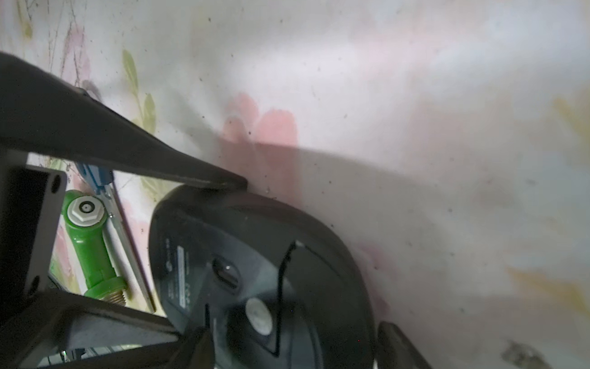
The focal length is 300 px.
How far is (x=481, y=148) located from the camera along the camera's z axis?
7.6cm

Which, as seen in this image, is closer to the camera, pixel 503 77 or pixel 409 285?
pixel 503 77

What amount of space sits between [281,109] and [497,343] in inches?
3.64

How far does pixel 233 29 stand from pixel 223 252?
8.1 centimetres

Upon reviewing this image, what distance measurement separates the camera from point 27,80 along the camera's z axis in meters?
0.079

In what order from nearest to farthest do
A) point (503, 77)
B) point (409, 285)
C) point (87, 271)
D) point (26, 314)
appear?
point (503, 77), point (409, 285), point (26, 314), point (87, 271)

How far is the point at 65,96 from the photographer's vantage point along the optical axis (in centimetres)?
8.4

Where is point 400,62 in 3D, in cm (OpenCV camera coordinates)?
(2.9, -3.2, 8.3)

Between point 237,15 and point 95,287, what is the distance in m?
0.215

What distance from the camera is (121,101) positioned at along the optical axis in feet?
0.631

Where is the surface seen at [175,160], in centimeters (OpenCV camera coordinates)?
(-4.1, -0.8, 10.3)

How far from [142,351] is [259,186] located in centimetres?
7.1

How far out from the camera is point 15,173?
107mm

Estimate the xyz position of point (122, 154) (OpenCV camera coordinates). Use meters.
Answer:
(-0.053, -0.009, 0.093)

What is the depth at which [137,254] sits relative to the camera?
0.220 m

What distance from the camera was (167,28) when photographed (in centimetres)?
14.6

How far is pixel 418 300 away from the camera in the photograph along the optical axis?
0.094 meters

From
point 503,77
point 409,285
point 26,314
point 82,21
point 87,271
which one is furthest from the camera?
point 87,271

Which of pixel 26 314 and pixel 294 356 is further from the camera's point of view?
pixel 26 314

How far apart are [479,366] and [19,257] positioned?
6.39 inches

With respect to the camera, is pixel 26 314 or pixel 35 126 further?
pixel 26 314

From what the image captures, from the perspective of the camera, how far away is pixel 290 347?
0.274 ft

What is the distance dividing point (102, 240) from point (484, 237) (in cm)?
26.3
